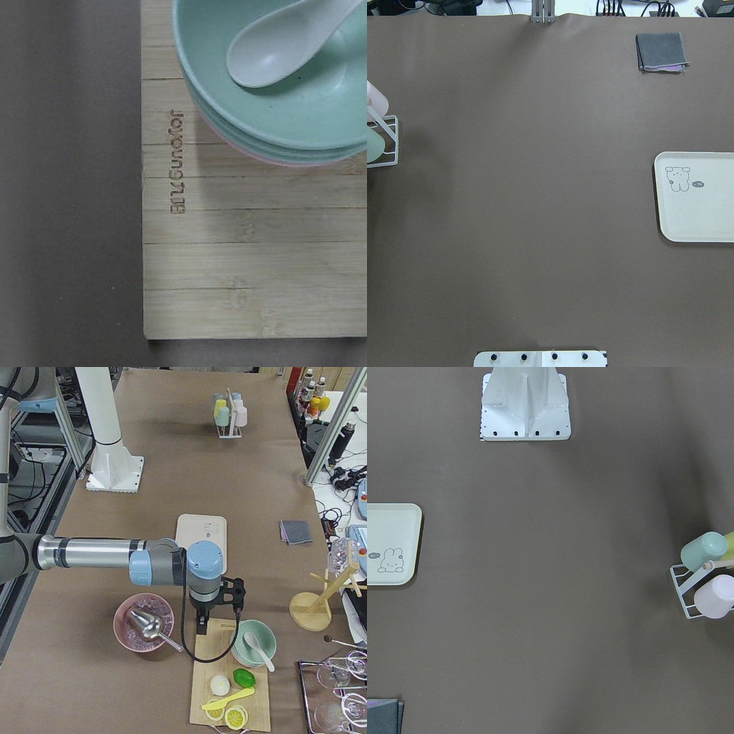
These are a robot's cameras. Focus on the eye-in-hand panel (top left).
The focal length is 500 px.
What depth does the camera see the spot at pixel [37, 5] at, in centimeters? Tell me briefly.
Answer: Estimated at 36.6cm.
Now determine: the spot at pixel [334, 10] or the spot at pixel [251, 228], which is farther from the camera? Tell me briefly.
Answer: Probably the spot at pixel [251, 228].
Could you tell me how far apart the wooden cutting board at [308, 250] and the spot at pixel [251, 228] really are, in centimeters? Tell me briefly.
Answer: About 4.1cm, straight-line.
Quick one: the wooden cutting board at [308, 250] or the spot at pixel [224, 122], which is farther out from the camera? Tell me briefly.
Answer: The farther one is the wooden cutting board at [308, 250].
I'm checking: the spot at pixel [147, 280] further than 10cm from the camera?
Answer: yes
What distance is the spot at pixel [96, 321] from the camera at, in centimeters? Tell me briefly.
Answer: Looks like 35.1cm.
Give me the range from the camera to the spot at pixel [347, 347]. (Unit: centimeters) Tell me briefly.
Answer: The camera is 33.4cm from the spot at pixel [347, 347].
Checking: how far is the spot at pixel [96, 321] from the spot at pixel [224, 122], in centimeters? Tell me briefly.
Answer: About 18.3cm.
